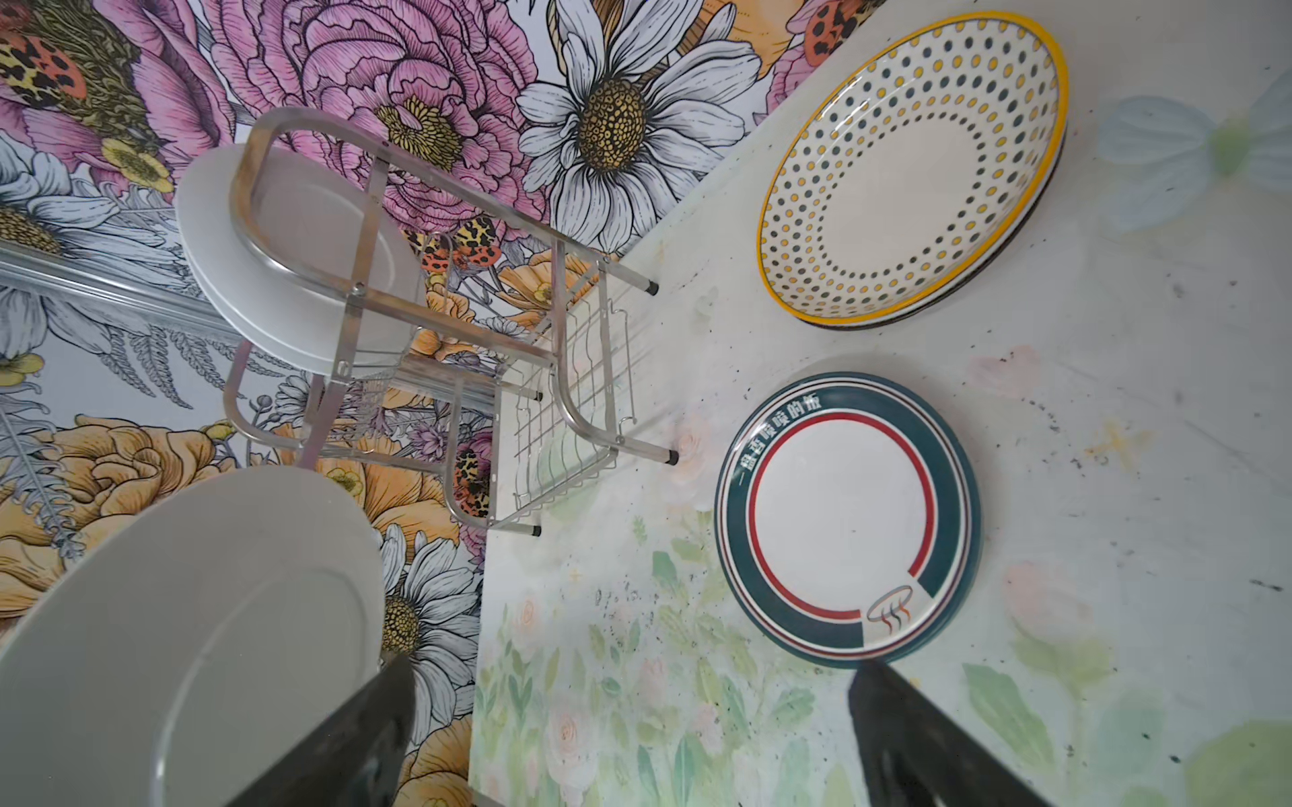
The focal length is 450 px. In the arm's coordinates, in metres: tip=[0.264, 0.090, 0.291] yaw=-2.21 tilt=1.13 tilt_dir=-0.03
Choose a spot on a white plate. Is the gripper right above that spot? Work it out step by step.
White plate: at (204, 640)
Spot straight below the gripper: (1002, 636)
Offset right in the image ≈ -0.156 m
Offset up in the image ≈ 0.006 m
Image right, in the arm's axes = (cos(yaw), sin(yaw)) = (cos(-2.21), sin(-2.21)) = (-0.597, -0.803)
Image up, in the arm's axes = (-sin(yaw), cos(yaw)) = (0.803, -0.597)
Move = offset right × image right + offset up × image up = -0.156 × (-0.597, -0.803) + 0.006 × (0.803, -0.597) = (0.098, 0.122) m
Target = tip + move = (0.264, 0.090) + (0.098, 0.122) = (0.362, 0.212) m
Length of the move = √(0.098² + 0.122²) = 0.156 m
Lined up (within 0.02 m)? 0.156 ≥ 0.02, so no
